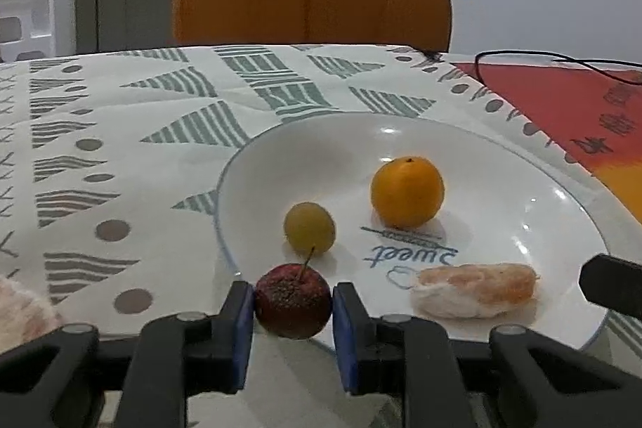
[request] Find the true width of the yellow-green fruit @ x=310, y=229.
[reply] Approximately 2.5 centimetres
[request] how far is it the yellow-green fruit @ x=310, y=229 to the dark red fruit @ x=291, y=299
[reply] Approximately 11.8 centimetres
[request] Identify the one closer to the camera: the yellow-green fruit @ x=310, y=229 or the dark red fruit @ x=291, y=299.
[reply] The dark red fruit
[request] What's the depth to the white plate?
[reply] Approximately 30.1 centimetres
